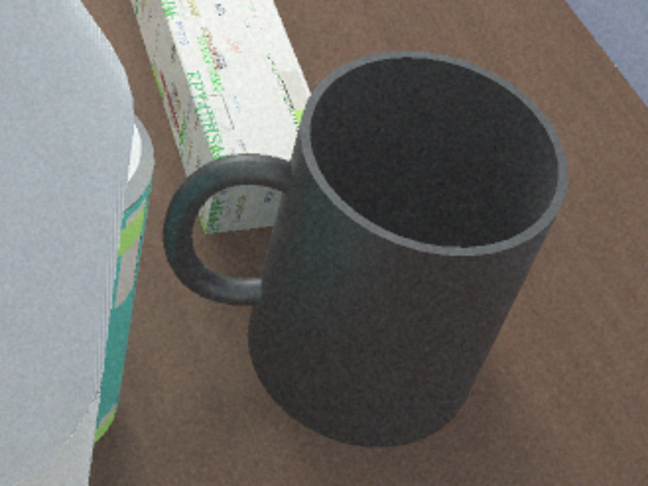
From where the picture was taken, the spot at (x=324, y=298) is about 45.7 cm away.
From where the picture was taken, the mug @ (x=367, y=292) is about 44.4 cm away.
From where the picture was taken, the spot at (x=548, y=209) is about 44.2 cm away.
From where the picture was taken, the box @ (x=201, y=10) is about 57.1 cm away.
